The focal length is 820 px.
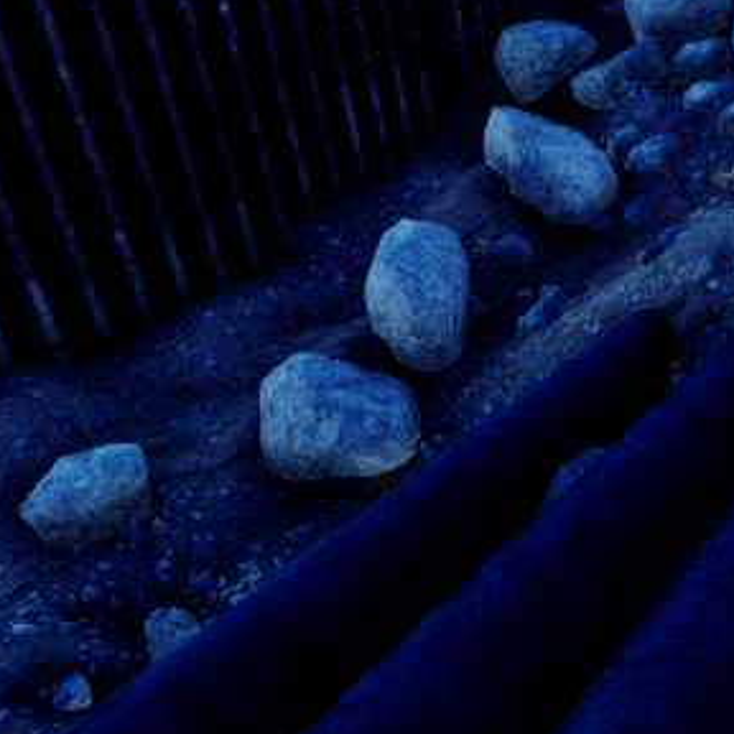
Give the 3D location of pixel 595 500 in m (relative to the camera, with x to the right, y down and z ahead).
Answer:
(1.06, 0.62, 3.66)

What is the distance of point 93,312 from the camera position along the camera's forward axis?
8652 millimetres

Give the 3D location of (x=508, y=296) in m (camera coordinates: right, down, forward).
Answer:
(1.49, -0.72, 8.31)

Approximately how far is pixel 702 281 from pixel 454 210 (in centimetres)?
422

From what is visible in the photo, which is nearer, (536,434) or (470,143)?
(536,434)

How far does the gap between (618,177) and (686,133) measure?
1.06 meters

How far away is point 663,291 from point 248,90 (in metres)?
5.79

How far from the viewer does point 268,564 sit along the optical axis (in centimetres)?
608

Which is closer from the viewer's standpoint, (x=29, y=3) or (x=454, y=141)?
(x=29, y=3)

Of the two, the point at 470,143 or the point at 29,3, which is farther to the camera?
the point at 470,143

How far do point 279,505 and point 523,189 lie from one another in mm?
4803

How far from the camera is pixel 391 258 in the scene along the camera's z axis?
7395 millimetres

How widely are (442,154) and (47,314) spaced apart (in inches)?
225

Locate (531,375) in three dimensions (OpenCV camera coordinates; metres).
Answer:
(1.35, 0.07, 6.47)

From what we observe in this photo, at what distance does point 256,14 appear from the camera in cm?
958

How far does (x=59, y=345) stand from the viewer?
27.7 ft

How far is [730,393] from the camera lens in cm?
437

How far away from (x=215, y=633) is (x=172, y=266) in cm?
633

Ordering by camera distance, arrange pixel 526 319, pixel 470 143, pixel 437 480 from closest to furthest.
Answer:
1. pixel 437 480
2. pixel 526 319
3. pixel 470 143

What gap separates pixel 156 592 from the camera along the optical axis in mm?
6007

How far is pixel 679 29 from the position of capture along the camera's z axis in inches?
454

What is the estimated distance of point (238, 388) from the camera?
8242 millimetres

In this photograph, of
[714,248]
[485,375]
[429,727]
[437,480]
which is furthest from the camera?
[485,375]
